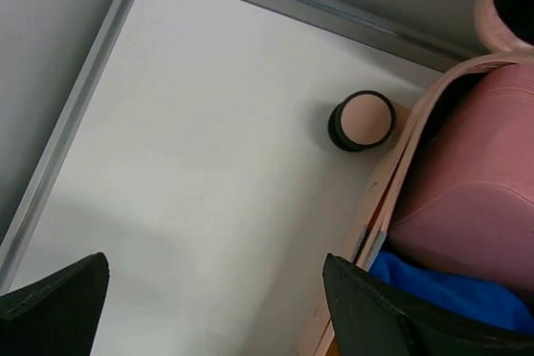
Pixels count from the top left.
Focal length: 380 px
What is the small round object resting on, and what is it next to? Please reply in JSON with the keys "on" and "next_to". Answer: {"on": "white surface", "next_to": "open tan-edged bag or case"}
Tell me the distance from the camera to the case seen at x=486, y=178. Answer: I'd estimate 9.5 inches.
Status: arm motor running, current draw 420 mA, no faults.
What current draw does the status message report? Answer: 420 mA
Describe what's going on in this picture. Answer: Two dark gripper fingers reach over a white surface where a small round object with a beige top sits beside an open bag or case holding a pink item and blue fabric.
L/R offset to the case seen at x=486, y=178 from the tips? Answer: Close to 6.8 inches right.
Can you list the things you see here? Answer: A white surface with metal edging, a small round black-rimmed object with a beige top, an open tan-edged bag or case, a pink padded item, some blue fabric and two dark gripper fingers.
